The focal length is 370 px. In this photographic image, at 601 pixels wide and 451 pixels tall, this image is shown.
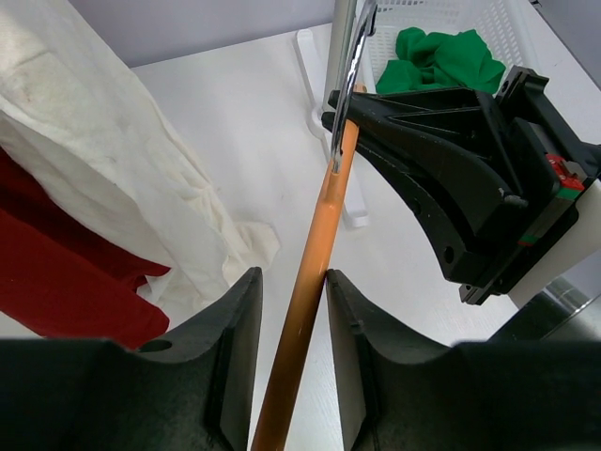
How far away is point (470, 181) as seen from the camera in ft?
0.47

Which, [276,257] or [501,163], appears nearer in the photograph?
[501,163]

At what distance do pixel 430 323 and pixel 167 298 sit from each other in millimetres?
351

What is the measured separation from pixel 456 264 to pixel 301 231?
0.38 metres

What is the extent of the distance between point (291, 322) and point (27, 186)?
179 millimetres

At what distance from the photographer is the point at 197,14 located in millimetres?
574

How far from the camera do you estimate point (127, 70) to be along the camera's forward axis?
0.47 m

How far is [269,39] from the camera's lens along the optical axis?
651 mm

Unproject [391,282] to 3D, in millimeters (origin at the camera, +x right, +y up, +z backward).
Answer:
(124, -74, -510)

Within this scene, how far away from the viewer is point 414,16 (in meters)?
0.68

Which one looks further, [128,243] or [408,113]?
[128,243]

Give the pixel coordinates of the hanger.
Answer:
[315, 245]

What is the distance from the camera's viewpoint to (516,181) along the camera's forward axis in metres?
0.14

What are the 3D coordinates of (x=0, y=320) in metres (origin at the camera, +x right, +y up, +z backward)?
(-0.377, -0.115, -0.453)

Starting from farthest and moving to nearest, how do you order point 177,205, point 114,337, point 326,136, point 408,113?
point 326,136 > point 114,337 > point 177,205 > point 408,113

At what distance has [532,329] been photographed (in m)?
0.10

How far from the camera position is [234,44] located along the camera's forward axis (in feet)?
2.12

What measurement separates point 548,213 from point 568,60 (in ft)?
2.55

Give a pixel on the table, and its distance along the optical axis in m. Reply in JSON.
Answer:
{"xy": [239, 183], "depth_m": 0.548}
